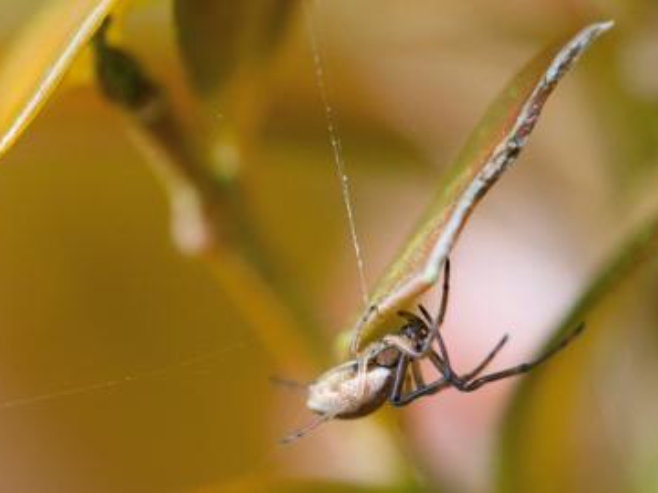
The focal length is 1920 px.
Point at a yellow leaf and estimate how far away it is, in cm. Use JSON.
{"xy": [472, 179], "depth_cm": 9.8}
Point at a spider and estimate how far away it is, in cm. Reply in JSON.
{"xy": [403, 369], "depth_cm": 13.3}
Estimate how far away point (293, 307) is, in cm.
12.8
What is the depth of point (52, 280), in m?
0.157
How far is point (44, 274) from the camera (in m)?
0.157
